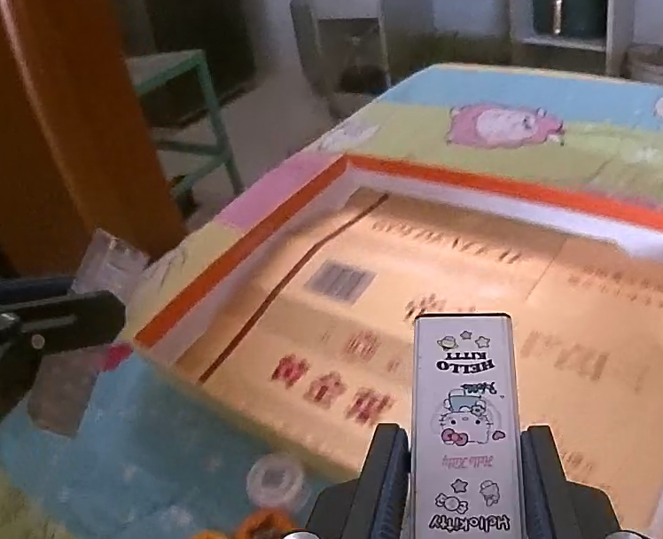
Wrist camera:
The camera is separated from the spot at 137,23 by 2.32 metres.
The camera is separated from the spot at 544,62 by 1.65 metres.
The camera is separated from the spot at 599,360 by 0.26 metres.
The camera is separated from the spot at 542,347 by 0.27 metres.
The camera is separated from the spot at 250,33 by 2.89 metres.
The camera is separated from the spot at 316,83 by 2.41 metres.
